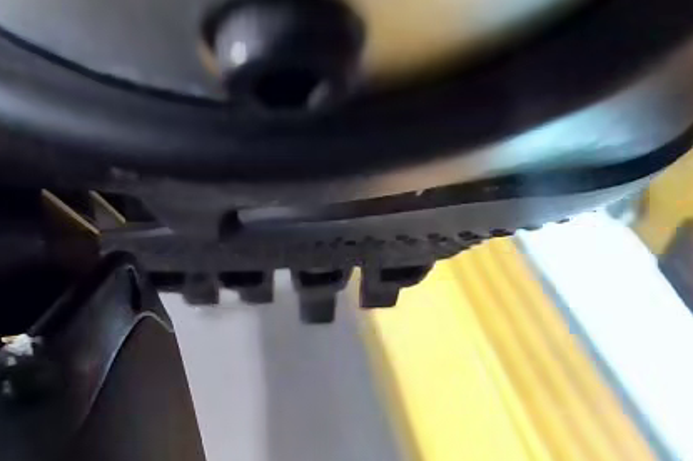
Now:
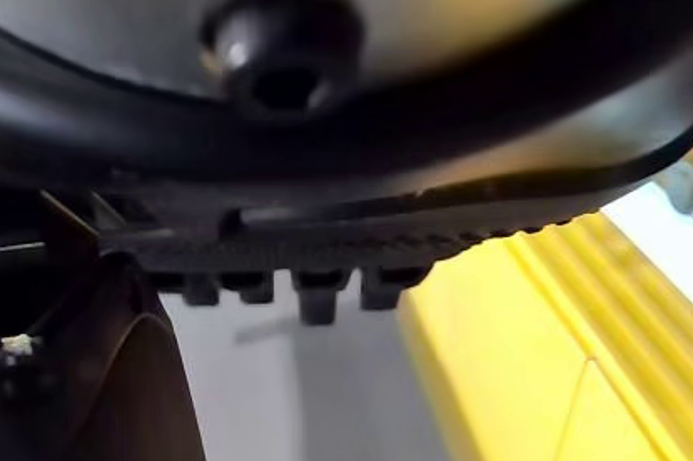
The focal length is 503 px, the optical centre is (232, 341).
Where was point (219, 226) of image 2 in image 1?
on the gripper
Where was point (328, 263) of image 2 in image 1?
on the gripper
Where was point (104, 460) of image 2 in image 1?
on the gripper
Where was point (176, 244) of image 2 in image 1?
on the gripper
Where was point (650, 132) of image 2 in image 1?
on the gripper
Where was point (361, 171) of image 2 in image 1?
on the gripper
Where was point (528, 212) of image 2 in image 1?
on the gripper
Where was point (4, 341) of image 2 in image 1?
on the gripper
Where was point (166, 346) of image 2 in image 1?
on the gripper
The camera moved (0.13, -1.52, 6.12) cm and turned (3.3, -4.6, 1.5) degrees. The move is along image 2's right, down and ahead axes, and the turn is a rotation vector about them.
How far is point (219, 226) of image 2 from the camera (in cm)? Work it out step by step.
Same point in image 1: it moves with the camera, so can't triangulate
Estimated depth ≈ 6.8 cm
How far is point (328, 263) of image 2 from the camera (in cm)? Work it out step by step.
Same point in image 1: it moves with the camera, so can't triangulate
Estimated depth ≈ 8.2 cm
